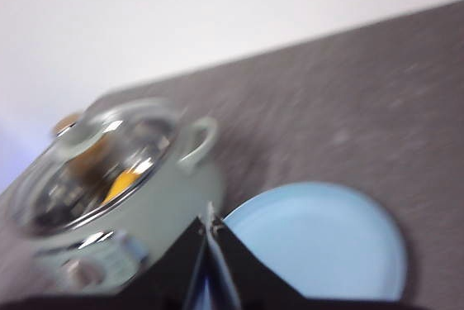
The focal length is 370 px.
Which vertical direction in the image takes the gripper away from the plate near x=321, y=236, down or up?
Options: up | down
up
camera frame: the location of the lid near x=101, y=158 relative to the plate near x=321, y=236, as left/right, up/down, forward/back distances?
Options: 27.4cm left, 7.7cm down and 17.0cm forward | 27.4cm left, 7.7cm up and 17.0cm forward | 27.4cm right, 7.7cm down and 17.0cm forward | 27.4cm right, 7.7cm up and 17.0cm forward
27.4cm left, 7.7cm up and 17.0cm forward
